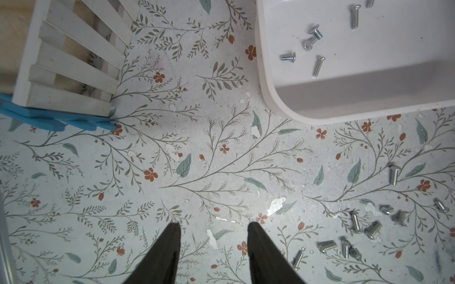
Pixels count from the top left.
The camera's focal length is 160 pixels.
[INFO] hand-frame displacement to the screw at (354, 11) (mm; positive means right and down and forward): [164, -132, 174]
